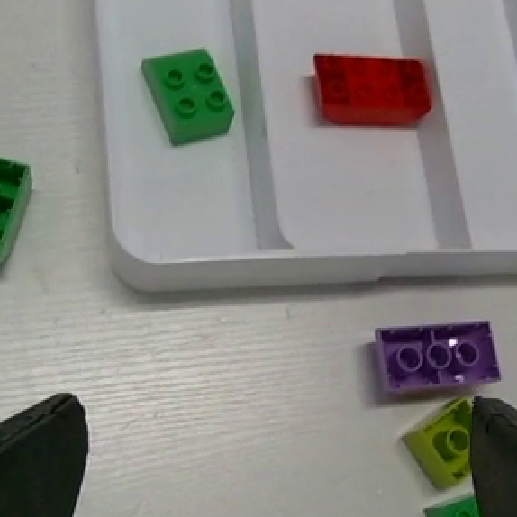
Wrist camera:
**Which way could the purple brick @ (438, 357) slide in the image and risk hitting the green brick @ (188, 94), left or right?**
left

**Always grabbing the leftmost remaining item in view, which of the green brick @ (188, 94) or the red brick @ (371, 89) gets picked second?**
the red brick

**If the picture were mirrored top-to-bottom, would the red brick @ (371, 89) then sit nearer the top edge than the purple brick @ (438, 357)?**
no

